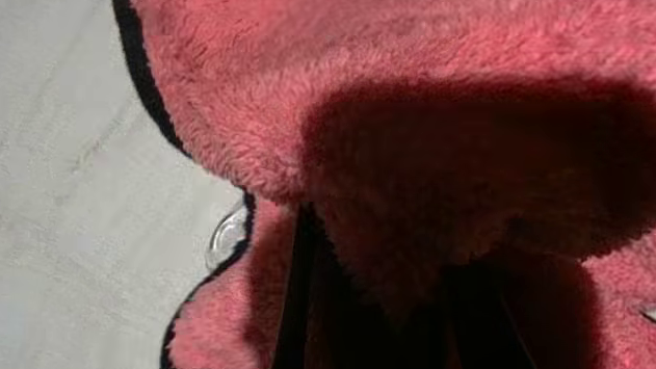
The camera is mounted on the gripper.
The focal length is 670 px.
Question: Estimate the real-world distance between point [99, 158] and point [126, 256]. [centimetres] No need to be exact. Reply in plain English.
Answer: 3 centimeters

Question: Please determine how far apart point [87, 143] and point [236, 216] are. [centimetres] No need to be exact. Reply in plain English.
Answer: Somewhere around 5 centimeters.

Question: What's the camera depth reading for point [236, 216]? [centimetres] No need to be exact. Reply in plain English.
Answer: The depth is 17 centimeters.

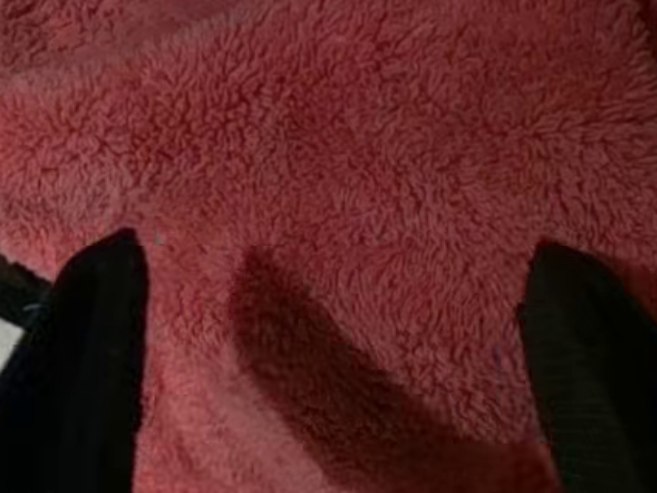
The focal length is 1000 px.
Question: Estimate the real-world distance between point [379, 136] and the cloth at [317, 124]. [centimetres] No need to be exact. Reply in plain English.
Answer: 1 centimeter

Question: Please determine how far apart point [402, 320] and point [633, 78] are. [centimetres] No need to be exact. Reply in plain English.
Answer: Somewhere around 5 centimeters.

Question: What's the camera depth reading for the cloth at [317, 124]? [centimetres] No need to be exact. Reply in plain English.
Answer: The depth is 17 centimeters.

